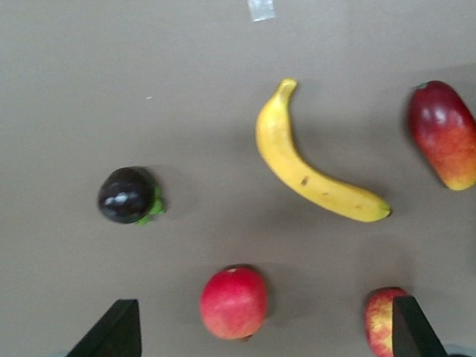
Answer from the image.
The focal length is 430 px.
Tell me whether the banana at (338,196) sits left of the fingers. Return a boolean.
False

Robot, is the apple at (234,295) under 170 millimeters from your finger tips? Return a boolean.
False

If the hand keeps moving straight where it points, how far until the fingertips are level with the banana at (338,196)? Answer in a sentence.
For the fingertips to be even with the banana at (338,196), the arm must advance 29.6 centimeters.

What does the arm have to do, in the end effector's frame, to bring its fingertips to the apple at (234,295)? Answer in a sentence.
Move the gripper 5.8 centimeters left, 12.9 centimeters down and 29.4 centimeters forward.

